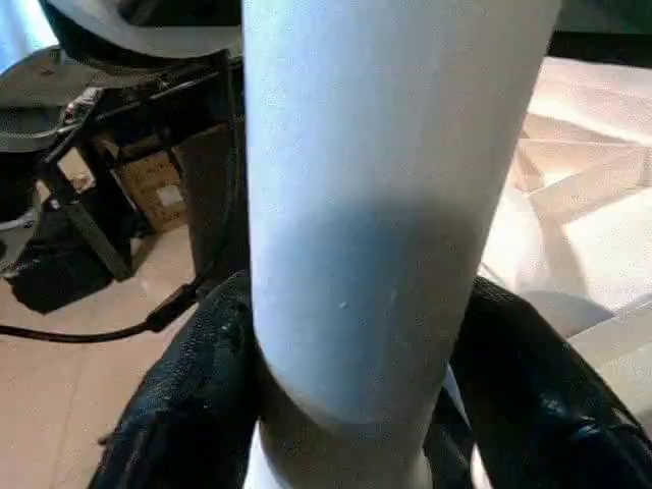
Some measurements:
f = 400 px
- distance camera the leg at 388,205
(a) 0.05 metres
(b) 0.12 metres
- (a)
- the camera and the surface at 293,31 more than 0.026 metres apart?
(a) No
(b) Yes
- (b)
- How far away from the viewer does the surface at 319,355 sit?
(a) 0.07 metres
(b) 0.03 metres
- (a)
- Guess how far the surface at 381,357 is from the lens.
(a) 0.07 metres
(b) 0.12 metres
(c) 0.21 metres
(d) 0.04 metres
- (a)
- depth of the surface at 538,443
(a) 0.06 metres
(b) 0.04 metres
- (a)
